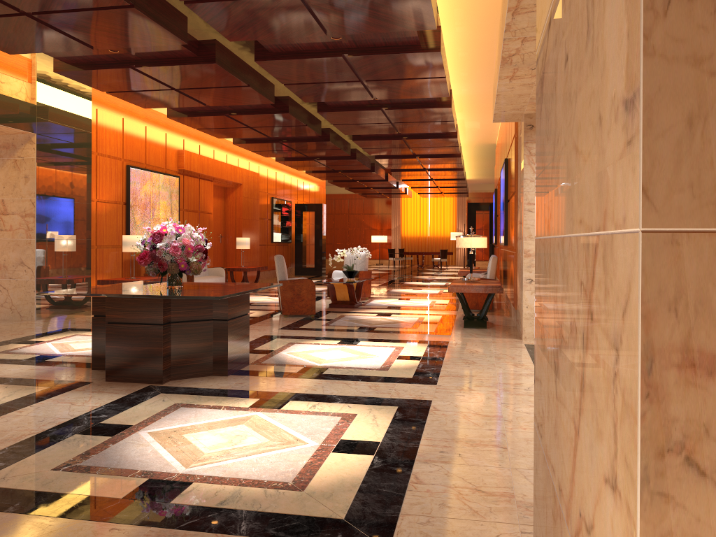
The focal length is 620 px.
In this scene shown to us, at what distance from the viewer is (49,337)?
7.52 m

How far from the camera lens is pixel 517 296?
8.40 meters

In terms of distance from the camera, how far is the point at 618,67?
0.83m

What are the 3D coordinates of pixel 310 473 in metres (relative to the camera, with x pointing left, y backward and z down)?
(0.24, -3.14, 1.17)

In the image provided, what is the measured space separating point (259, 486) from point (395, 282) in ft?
49.4

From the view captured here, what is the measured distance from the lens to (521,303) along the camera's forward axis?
7606 millimetres

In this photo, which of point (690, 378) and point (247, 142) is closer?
point (690, 378)

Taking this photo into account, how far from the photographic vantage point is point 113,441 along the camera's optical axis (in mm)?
3633

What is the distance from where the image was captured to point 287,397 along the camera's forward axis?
4.68 m

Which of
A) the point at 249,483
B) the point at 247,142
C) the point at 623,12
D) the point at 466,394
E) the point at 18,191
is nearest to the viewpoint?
the point at 623,12

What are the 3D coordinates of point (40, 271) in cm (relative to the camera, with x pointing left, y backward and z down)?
(471, -919, 41)

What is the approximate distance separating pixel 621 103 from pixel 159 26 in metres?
6.07

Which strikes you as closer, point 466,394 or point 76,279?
point 466,394

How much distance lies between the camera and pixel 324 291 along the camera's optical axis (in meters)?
14.6

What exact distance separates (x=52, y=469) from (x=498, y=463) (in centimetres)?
232

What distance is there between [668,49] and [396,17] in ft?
17.8

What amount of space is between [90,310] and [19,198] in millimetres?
2235

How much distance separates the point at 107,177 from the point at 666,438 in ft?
37.2

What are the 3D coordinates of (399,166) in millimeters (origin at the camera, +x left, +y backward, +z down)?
(-1159, -17267, -2145)

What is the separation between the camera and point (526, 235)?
294 inches

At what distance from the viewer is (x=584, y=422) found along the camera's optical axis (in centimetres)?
108

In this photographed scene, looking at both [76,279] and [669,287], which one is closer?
[669,287]

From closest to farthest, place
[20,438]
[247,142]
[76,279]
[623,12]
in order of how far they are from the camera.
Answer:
[623,12]
[20,438]
[76,279]
[247,142]
